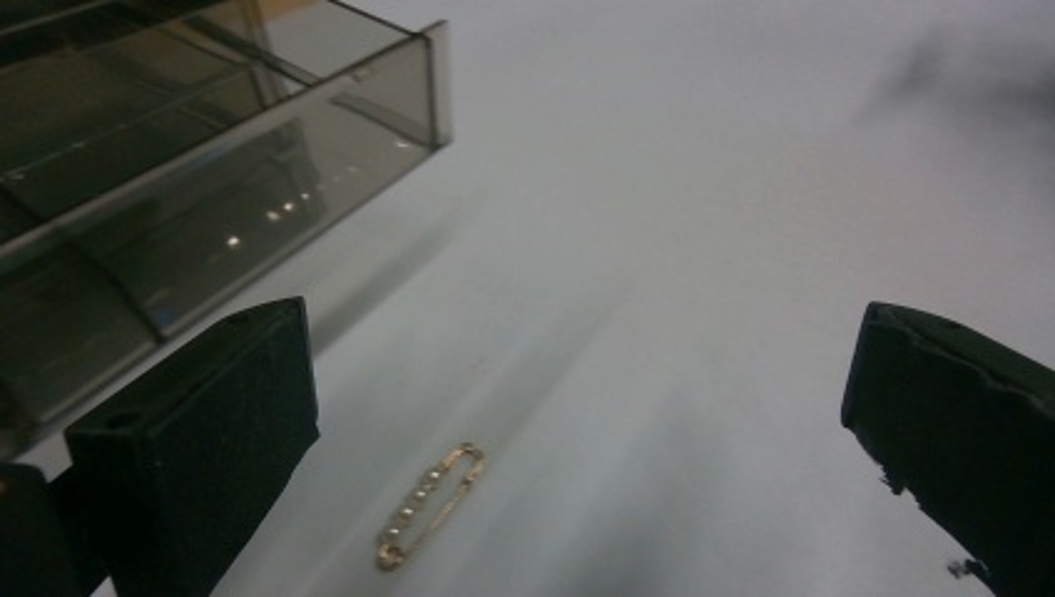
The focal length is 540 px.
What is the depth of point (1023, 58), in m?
0.328
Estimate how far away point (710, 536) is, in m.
0.139
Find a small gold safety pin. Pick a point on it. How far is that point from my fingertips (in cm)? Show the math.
Where the fingertips would meet: at (576, 329), depth ≈ 11.2 cm
Small gold safety pin: at (394, 553), depth ≈ 13.4 cm
Ahead = object depth - fingertip depth = 13.4 - 11.2 = 2.2 cm
Right of the fingertips ≈ -4.3 cm
Down from the fingertips ≈ 5.7 cm
Straight-line distance = sqrt(ahead^2 + right^2 + down^2) = sqrt(2.2^2 + (-4.3)^2 + 5.7^2) = 7.5 cm
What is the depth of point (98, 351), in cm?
8.4
